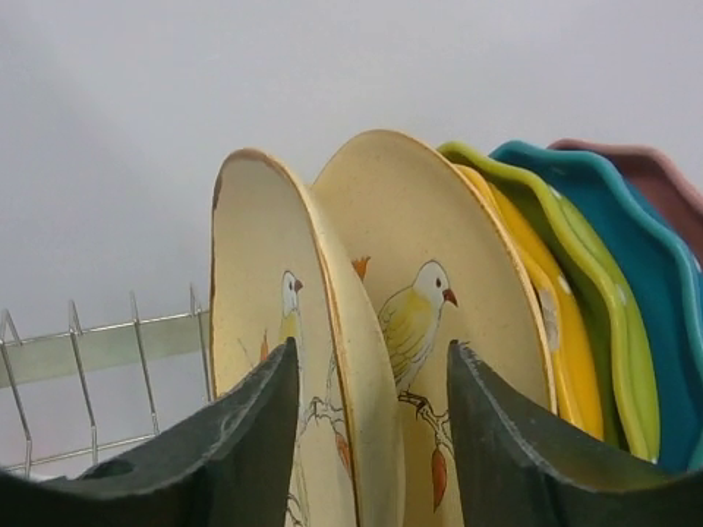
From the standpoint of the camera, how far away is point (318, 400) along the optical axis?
0.205 meters

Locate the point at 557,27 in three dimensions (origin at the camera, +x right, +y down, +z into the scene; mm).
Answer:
(122, -141, 336)

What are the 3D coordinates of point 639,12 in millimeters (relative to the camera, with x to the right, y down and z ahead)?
(167, -146, 326)

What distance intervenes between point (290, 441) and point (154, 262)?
36.8 cm

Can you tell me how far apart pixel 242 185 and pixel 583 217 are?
0.421 ft

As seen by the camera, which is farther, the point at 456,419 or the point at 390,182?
the point at 390,182

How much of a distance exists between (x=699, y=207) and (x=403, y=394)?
0.132 m

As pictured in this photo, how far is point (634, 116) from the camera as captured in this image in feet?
1.164

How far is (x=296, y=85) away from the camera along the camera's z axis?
37.7cm

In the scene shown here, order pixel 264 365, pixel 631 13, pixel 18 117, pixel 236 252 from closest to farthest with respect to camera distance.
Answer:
pixel 264 365, pixel 236 252, pixel 631 13, pixel 18 117

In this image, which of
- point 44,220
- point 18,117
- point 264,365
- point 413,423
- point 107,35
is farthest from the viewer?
point 44,220

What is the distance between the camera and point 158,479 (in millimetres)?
69

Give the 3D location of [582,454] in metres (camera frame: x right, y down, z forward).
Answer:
(0.032, 0.026, 0.077)

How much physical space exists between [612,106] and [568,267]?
0.224 meters

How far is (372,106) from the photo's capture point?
14.83 inches

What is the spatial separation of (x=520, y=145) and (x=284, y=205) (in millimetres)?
109

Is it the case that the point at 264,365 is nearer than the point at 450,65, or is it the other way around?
the point at 264,365

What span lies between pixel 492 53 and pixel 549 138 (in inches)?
2.62

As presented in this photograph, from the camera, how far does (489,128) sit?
37.2 centimetres

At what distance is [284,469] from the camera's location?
12.4cm

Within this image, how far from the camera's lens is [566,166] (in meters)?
0.220

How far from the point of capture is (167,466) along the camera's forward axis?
0.076m

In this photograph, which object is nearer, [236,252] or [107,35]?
[236,252]
